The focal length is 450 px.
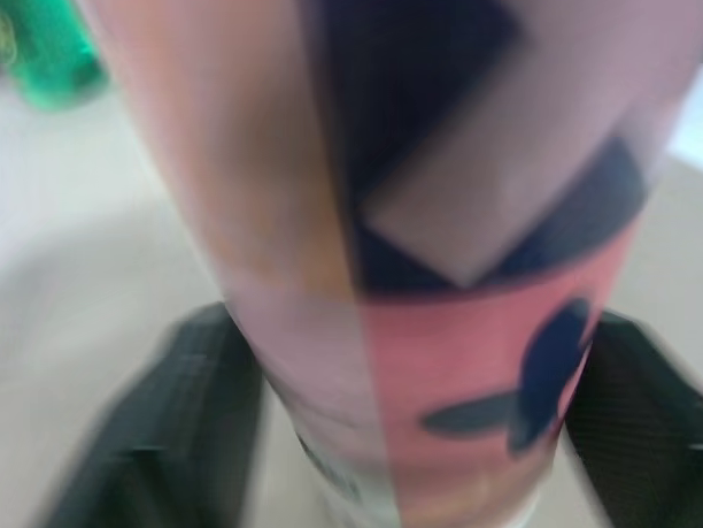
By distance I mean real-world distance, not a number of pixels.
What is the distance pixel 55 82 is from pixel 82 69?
0.80 inches

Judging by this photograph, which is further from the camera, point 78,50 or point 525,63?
point 78,50

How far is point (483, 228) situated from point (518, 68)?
0.59 inches

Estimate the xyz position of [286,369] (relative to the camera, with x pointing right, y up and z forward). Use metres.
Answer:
(-0.008, -0.014, 0.058)

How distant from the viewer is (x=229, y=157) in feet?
0.14

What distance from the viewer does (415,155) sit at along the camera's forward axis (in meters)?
0.04

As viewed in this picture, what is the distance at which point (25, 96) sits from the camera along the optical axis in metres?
0.31

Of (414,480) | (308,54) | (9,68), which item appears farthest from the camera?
(9,68)

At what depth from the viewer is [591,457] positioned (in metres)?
0.07

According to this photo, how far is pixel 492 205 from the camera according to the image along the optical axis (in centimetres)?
4.4

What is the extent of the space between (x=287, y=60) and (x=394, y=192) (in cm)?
1.4

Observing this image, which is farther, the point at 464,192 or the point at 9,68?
the point at 9,68

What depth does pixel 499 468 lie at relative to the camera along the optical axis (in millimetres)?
64

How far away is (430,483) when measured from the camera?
62mm

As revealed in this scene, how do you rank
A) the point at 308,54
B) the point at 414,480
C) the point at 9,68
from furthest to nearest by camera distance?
the point at 9,68
the point at 414,480
the point at 308,54

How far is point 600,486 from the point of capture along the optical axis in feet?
0.22

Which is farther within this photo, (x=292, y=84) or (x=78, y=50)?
(x=78, y=50)

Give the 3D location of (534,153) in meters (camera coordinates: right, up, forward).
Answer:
(0.017, 0.010, 0.042)

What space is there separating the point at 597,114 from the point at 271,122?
0.03 metres

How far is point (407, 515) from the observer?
0.07m

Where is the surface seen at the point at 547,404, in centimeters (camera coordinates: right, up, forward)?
(2.7, -2.0, 6.2)
